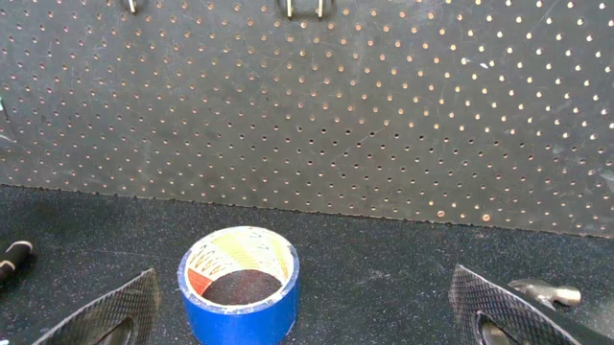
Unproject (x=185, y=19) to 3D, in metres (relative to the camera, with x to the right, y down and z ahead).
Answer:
(-0.115, -0.150, 0.300)

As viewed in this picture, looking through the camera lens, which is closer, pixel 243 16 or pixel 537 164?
pixel 243 16

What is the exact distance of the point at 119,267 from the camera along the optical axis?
0.977ft

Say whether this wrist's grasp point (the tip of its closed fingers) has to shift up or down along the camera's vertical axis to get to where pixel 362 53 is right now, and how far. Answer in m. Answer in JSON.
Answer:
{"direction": "up", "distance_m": 0.146}

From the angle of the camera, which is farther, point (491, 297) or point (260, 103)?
point (260, 103)

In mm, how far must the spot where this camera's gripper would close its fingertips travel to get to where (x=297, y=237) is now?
247

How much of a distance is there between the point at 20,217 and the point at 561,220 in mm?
615

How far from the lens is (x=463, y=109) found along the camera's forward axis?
12.14 inches

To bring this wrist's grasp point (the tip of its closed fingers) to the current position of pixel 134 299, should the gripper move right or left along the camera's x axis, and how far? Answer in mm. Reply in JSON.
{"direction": "left", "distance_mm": 45}

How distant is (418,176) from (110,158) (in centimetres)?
36.3

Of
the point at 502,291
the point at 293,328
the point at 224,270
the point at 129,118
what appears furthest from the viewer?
the point at 129,118

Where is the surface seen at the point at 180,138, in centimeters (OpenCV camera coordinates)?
(-14.2, -4.2, 35.8)

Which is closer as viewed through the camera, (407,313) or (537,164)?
(407,313)

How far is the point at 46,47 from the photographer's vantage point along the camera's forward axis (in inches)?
12.94

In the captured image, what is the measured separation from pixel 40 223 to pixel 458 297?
0.428 m

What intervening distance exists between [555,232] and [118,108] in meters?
0.516

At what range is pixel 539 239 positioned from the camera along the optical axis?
35.0cm

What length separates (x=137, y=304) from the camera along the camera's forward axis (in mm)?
84

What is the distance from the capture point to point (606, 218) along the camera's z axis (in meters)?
0.343

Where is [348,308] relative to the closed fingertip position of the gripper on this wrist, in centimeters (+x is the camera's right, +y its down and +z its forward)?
(3.7, 8.3, 16.8)

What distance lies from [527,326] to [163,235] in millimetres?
340

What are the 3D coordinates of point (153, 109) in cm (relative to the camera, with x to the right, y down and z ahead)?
(-16.7, -7.3, 34.6)

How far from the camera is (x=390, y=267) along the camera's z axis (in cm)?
30.8

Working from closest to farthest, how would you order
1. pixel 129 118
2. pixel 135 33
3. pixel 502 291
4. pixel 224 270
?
pixel 502 291
pixel 224 270
pixel 135 33
pixel 129 118

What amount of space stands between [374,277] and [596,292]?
0.668 ft

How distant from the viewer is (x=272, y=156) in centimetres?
35.4

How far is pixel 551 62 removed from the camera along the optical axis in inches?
11.09
